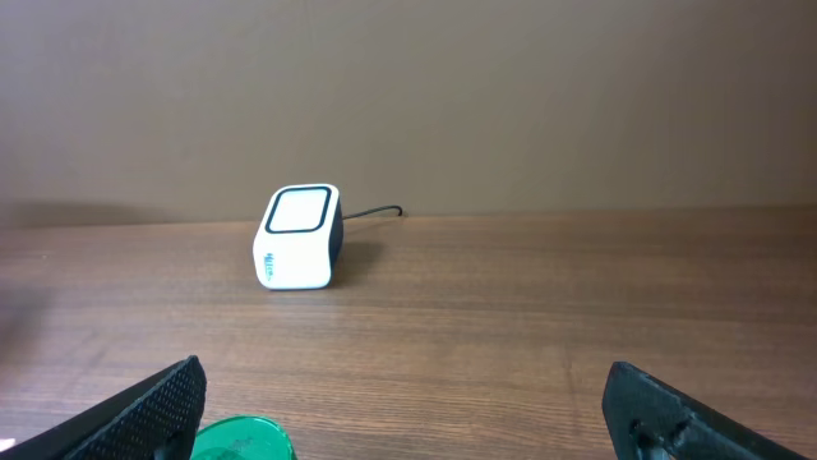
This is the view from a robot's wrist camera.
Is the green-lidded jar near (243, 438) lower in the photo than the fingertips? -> yes
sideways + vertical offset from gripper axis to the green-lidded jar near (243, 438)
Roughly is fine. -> 8 centimetres to the left, 11 centimetres down
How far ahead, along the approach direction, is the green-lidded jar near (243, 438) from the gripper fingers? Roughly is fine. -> 7 centimetres
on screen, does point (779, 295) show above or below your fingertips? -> above
